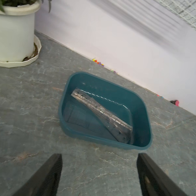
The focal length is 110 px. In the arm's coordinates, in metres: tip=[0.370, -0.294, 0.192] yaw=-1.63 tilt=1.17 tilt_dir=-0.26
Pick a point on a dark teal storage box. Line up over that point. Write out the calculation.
Dark teal storage box: at (147, 118)
Spot straight below the gripper: (59, 174)
Offset right in the picture ≈ 0.209 m
Offset up in the picture ≈ 0.128 m
Picture right, in the arm's axes = (cos(yaw), sin(yaw)) = (cos(-1.63), sin(-1.63)) = (-0.059, -0.998)
Picture up, in the arm's axes = (-sin(yaw), cos(yaw)) = (0.998, -0.059)
Move = offset right × picture right + offset up × picture up = 0.209 × (-0.059, -0.998) + 0.128 × (0.998, -0.059) = (0.115, -0.216) m
Goal = tip + move = (0.370, -0.294) + (0.115, -0.216) = (0.485, -0.510) m
Length of the move = √(0.115² + (-0.216)²) = 0.245 m
Lined up to begin with (within 0.02 m)? 0.245 ≥ 0.02, so no
